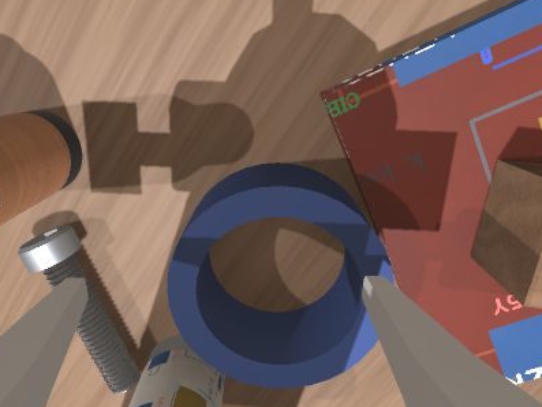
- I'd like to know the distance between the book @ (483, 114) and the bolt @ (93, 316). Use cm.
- That's roughly 22 cm.
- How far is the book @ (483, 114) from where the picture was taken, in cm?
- 20 cm from the camera.
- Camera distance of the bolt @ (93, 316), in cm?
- Roughly 24 cm.
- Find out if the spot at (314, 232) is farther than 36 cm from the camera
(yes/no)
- No.
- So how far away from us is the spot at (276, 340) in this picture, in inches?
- Roughly 9 in.
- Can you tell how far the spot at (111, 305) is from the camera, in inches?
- Estimated at 10 in.
